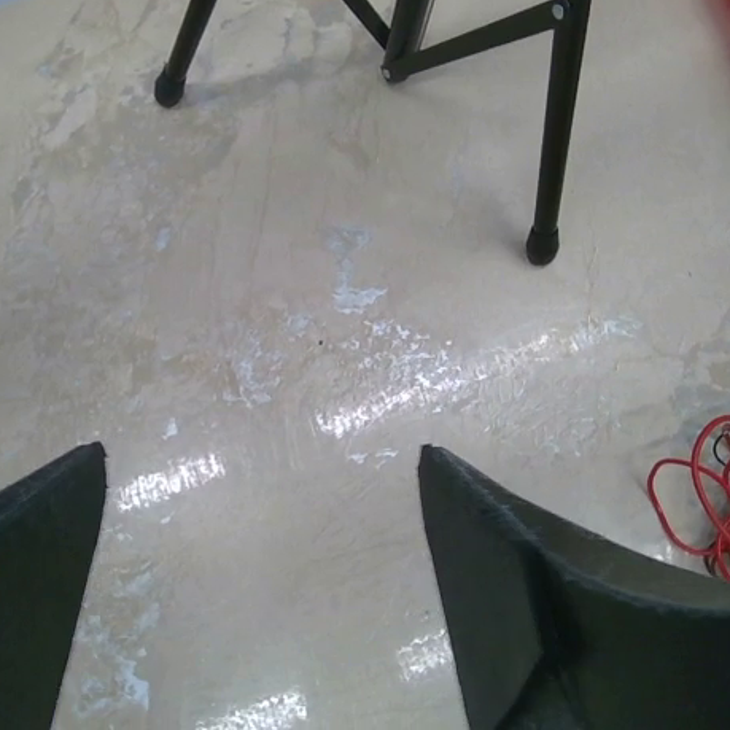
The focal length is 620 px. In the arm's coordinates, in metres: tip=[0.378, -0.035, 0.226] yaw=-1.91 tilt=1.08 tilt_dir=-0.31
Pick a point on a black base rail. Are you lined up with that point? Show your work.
Black base rail: pixel (562, 15)
Where the gripper would land if lowered vertically: (292, 485)
Gap right in the image: about 0.111 m
Gap up in the image: about 0.177 m
Image right, in the arm's axes = (cos(yaw), sin(yaw)) = (cos(-1.91), sin(-1.91)) = (-0.333, -0.943)
Image up, in the arm's axes = (-sin(yaw), cos(yaw)) = (0.943, -0.333)
Move = gap right * image right + gap up * image up = 0.111 * (-0.333, -0.943) + 0.177 * (0.943, -0.333) = (0.130, -0.164) m
Goal = tip + move = (0.378, -0.035) + (0.130, -0.164) = (0.508, -0.199) m
Length of the move = sqrt(0.130^2 + (-0.164)^2) = 0.209 m
Lined up (within 0.02 m)? 0.209 >= 0.02, so no
